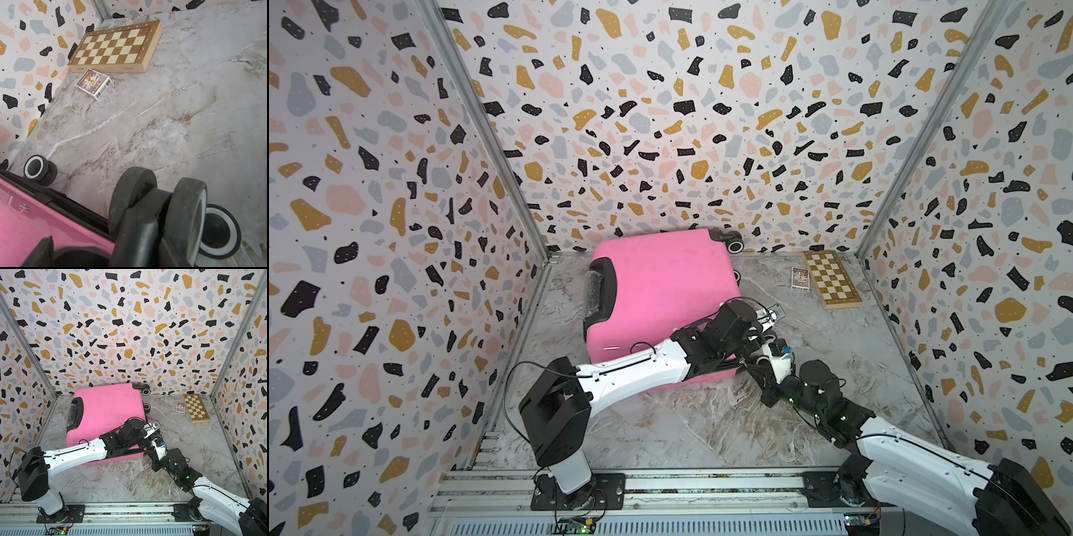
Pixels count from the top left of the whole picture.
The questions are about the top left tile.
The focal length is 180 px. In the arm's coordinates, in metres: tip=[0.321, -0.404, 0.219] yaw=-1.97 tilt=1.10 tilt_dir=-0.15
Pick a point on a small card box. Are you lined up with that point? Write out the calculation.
Small card box: at (92, 84)
Where the gripper would land if lowered straight down: (112, 245)
Error right in the image ≈ -0.120 m
Error up in the image ≈ 0.350 m
Image right, in the arm's axes = (cos(yaw), sin(yaw)) = (cos(-1.97), sin(-1.97)) = (-0.389, -0.921)
Image up, in the arm's axes = (-sin(yaw), cos(yaw)) = (0.921, -0.389)
Move = error right * image right + error up * image up = -0.120 * (-0.389, -0.921) + 0.350 * (0.921, -0.389) = (0.369, -0.026) m
Target = tip + move = (0.321, -0.404) + (0.369, -0.026) = (0.690, -0.430) m
Length of the move = sqrt(0.369^2 + (-0.026)^2) = 0.370 m
Lined up (within 0.02 m)? 0.370 >= 0.02, so no
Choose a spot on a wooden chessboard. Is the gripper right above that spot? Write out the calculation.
Wooden chessboard: at (116, 48)
Where the gripper would land if lowered straight down: (112, 245)
Error right in the image ≈ -0.046 m (measured in the arm's xy plane; from this camera angle, the point appears right of the landing spot)
Error up in the image ≈ 0.419 m
Image right, in the arm's axes = (cos(yaw), sin(yaw)) = (cos(-1.97), sin(-1.97)) = (-0.389, -0.921)
Image up, in the arm's axes = (-sin(yaw), cos(yaw)) = (0.921, -0.389)
Move = error right * image right + error up * image up = -0.046 * (-0.389, -0.921) + 0.419 * (0.921, -0.389) = (0.404, -0.121) m
Target = tip + move = (0.321, -0.404) + (0.404, -0.121) = (0.725, -0.525) m
Length of the move = sqrt(0.404^2 + (-0.121)^2) = 0.422 m
Lined up (within 0.02 m)? 0.422 >= 0.02, so no
